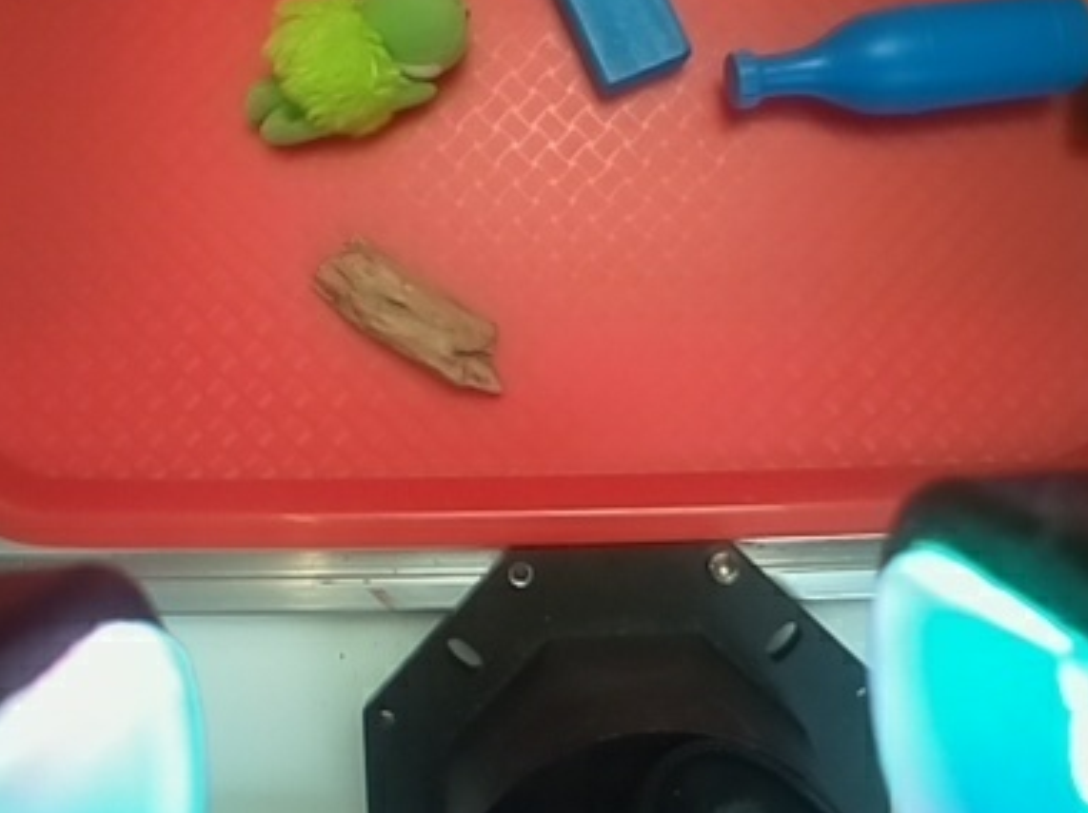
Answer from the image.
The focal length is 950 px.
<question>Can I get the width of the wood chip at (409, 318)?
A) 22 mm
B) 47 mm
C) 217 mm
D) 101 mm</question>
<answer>A</answer>
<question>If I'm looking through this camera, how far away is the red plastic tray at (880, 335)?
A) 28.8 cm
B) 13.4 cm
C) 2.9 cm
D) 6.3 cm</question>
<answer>A</answer>
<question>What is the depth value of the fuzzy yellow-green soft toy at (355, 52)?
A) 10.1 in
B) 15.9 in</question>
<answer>A</answer>
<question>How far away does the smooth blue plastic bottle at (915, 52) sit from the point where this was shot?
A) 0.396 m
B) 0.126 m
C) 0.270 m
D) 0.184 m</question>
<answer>C</answer>
